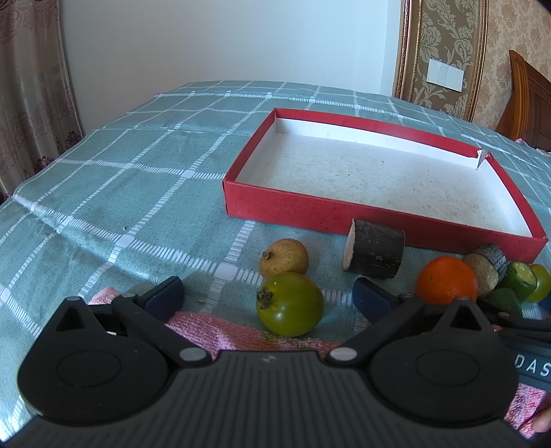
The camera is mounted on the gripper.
Q: how far is it the surface at 191,57 to the surface at 447,215
I need it in inches. No need to be exact. Number only.
A: 34
Q: Looking at this photo, is the surface at 313,420 or the surface at 191,57 farther from where the picture was taken?
A: surface at 191,57
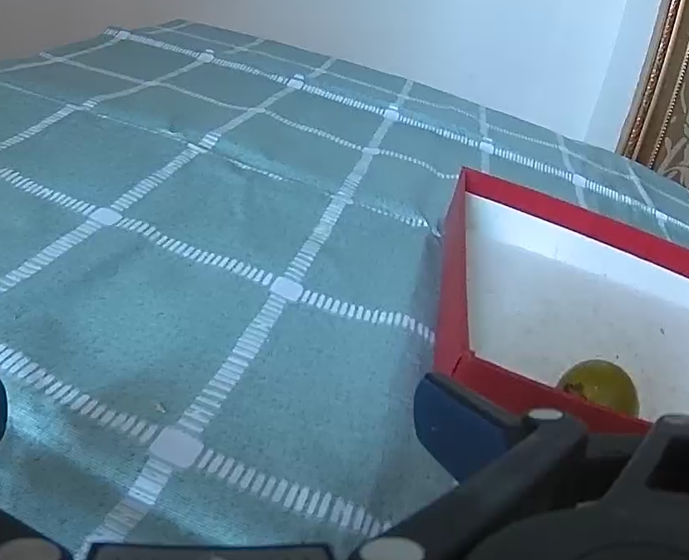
Q: how far is it the surface at 98,423 to the surface at 489,506
I need it in inches. No need to be exact. Number only.
A: 5
Q: Looking at this photo, is the surface at 159,41 or the surface at 98,423 farther from where the picture was taken?
A: surface at 159,41
